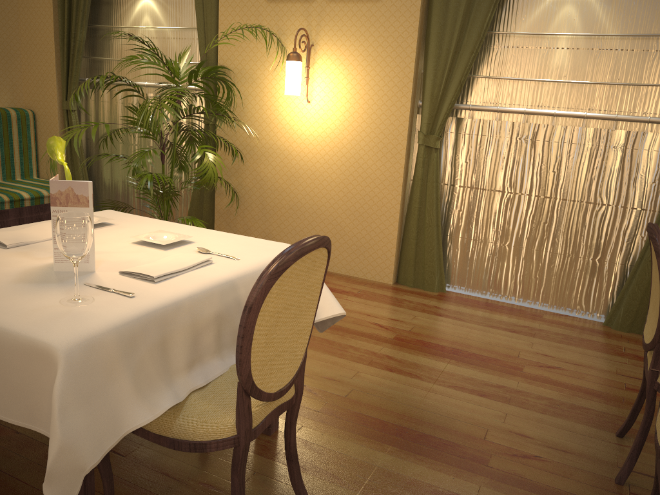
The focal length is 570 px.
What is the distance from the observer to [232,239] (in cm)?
223

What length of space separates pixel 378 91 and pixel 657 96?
177 centimetres

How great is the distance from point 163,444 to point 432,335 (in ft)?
6.99

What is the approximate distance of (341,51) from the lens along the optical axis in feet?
13.5

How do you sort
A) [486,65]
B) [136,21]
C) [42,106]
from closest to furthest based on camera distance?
[486,65] → [136,21] → [42,106]

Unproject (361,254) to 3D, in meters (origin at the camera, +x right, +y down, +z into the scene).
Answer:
(0.24, 0.05, 4.36)

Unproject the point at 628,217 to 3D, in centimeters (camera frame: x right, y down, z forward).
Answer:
(192, -19, 368)

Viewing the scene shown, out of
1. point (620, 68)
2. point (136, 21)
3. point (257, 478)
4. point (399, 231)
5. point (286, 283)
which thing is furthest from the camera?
point (136, 21)

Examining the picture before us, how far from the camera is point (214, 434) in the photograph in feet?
4.95

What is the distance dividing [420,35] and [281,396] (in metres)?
3.06

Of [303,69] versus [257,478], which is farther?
[303,69]

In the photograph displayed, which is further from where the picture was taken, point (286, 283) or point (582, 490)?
point (582, 490)

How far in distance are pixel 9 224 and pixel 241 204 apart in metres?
2.00

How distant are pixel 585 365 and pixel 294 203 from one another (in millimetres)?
2411

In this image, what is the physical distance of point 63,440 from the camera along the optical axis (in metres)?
1.18

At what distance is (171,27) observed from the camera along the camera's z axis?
195 inches

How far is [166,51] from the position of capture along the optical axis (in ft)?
16.7

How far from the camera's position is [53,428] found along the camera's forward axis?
3.88 feet

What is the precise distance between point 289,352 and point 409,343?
1717 mm

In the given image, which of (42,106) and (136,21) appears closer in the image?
(136,21)

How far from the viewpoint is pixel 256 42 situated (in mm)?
4406

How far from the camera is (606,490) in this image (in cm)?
209

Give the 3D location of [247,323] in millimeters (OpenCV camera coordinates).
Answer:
(-199, 182, 1373)
